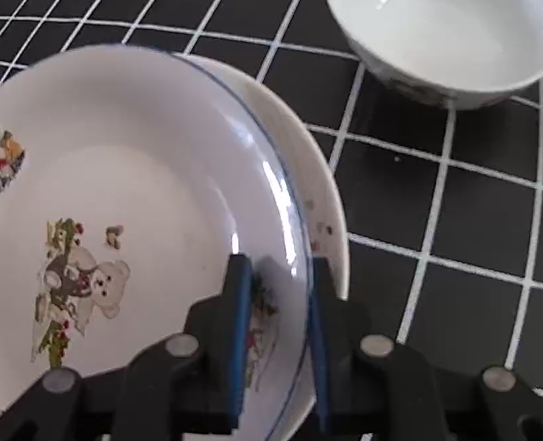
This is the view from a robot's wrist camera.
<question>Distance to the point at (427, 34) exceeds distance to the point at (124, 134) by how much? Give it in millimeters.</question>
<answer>28</answer>
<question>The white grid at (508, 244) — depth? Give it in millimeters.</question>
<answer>160</answer>
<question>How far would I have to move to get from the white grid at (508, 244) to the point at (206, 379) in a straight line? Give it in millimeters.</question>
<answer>146</answer>
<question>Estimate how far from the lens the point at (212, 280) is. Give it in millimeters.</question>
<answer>137</answer>
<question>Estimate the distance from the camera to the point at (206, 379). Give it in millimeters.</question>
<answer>75</answer>
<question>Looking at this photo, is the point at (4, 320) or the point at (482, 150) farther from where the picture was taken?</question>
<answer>point at (482, 150)</answer>
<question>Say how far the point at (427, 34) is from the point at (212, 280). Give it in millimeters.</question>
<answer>154</answer>
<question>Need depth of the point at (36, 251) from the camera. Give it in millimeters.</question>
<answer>153</answer>
